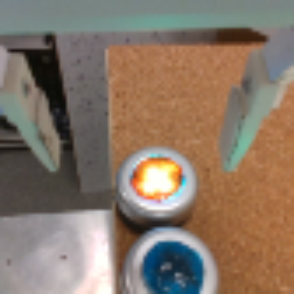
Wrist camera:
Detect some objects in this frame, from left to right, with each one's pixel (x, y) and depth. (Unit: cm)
1. metal plate: [54, 253]; 72.9 cm
2. metal plate: [82, 57]; 115.5 cm
3. silver metal can: [148, 215]; 28.3 cm
4. silver metal can: [173, 274]; 24.7 cm

